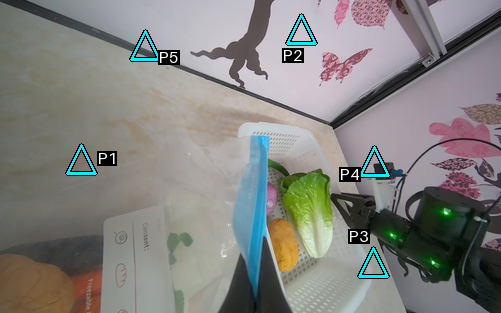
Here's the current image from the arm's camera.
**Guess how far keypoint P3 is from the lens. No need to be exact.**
~575 millimetres

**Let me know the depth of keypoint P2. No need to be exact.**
~487 millimetres

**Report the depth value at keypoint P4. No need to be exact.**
~752 millimetres

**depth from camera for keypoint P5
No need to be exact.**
~429 millimetres

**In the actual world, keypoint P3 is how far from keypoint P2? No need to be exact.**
~714 millimetres

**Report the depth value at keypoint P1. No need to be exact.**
~264 millimetres

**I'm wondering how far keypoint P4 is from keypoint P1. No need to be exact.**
~922 millimetres

